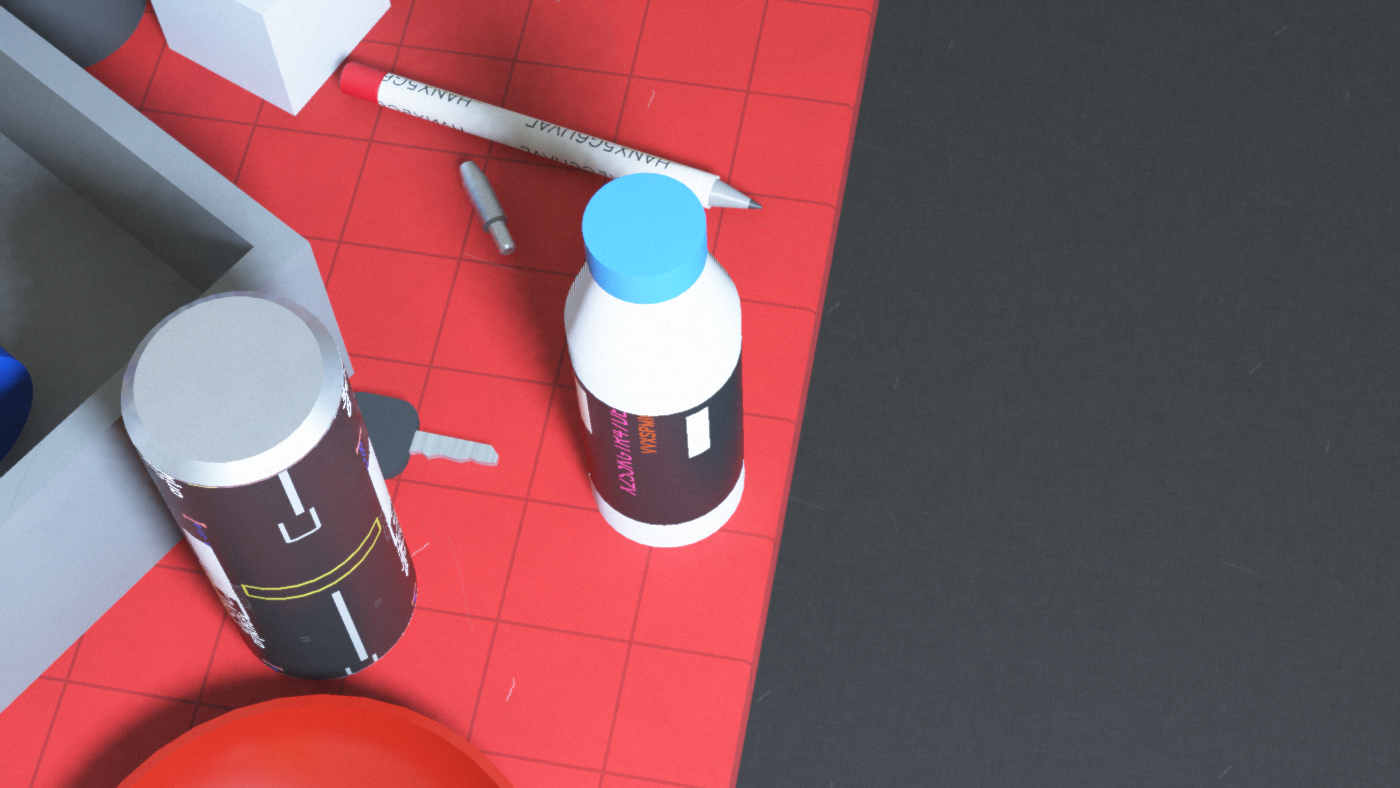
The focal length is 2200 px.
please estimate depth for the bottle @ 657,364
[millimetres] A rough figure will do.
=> 553 millimeters
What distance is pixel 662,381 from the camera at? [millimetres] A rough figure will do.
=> 557 millimeters
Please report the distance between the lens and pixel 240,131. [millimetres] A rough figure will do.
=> 718 millimeters
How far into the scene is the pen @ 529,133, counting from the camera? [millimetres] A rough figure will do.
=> 702 millimeters
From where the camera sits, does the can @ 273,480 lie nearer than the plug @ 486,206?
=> yes
